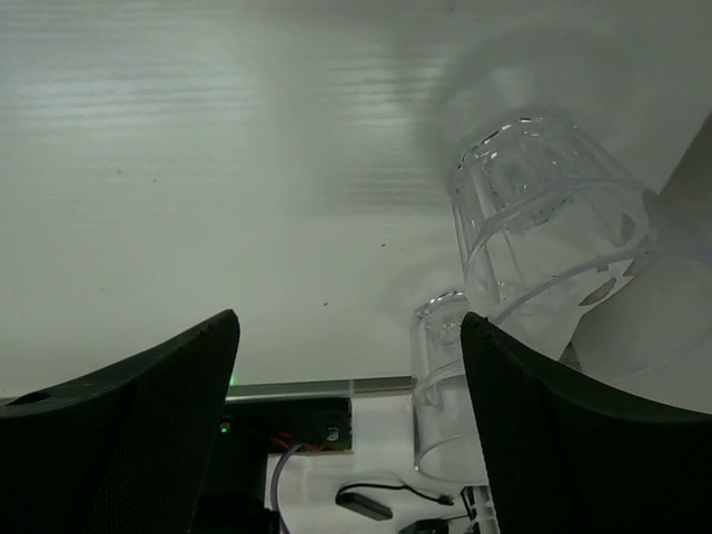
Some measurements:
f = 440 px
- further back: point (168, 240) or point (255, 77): Point (168, 240).
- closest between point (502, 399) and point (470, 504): Point (502, 399).
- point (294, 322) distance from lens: 28 centimetres.
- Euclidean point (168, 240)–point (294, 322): 9 centimetres.
